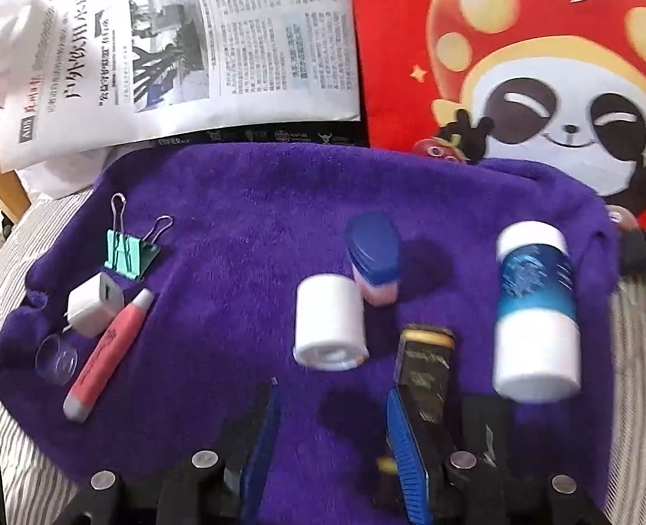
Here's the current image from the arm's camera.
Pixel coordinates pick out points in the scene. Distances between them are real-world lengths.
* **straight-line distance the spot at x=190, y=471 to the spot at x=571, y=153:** 20.9 cm
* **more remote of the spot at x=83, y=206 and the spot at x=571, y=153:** the spot at x=83, y=206
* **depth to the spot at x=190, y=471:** 6.5 cm
